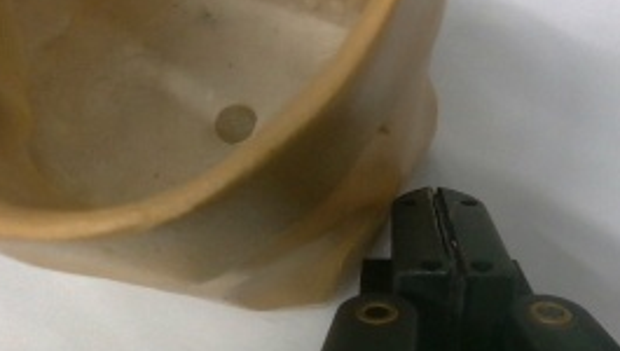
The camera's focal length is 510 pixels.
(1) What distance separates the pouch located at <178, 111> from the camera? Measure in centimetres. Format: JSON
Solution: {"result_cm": 11.2}
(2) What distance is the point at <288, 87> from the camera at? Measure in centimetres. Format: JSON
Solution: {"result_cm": 11.0}
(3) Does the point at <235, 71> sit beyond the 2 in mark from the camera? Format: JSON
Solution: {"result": true}
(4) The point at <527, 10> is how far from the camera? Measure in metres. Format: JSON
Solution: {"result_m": 0.123}
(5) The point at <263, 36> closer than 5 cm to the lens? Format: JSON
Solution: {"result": false}
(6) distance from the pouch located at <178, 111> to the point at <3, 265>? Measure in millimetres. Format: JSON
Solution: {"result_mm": 58}
